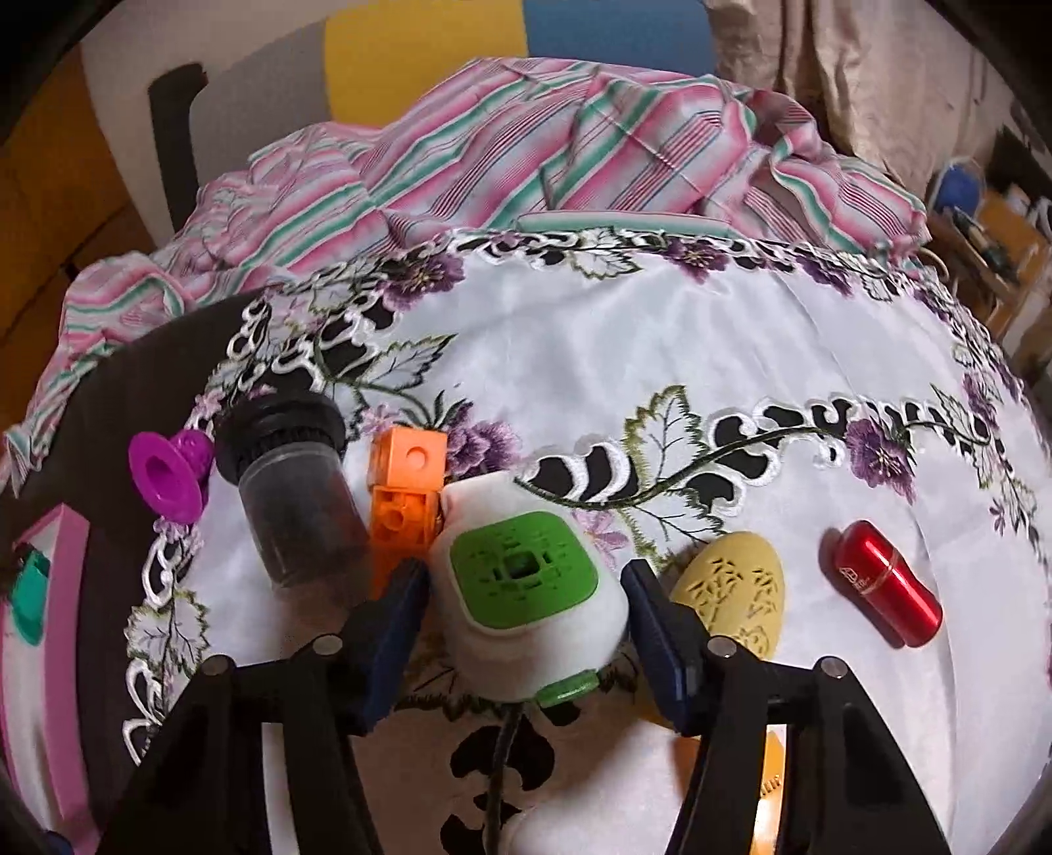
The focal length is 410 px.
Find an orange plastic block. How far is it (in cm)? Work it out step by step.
Pixel: (399, 498)
Edge pixels: (371, 509), (441, 516)
Apparent size = √((441 − 371)² + (516 − 509)²) = 70 px
Real size ≈ 2.3 cm
Depth = focal length × real size ÷ apparent size = 410 × 2.3 ÷ 70 = 13.5 cm
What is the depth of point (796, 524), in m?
0.15
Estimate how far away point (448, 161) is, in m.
0.40
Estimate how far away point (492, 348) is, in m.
0.20
